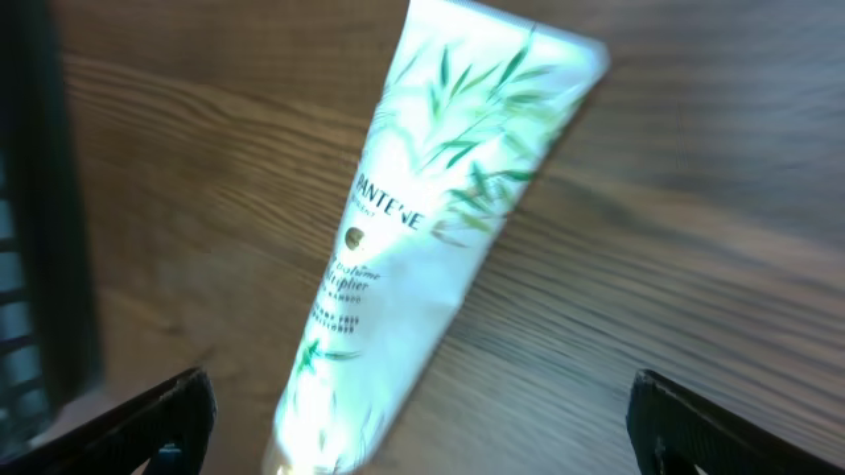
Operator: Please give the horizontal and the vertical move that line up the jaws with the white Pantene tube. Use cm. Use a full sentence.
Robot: The lateral and vertical move bringing the gripper in line with the white Pantene tube is 2.3 cm right and 6.2 cm up.
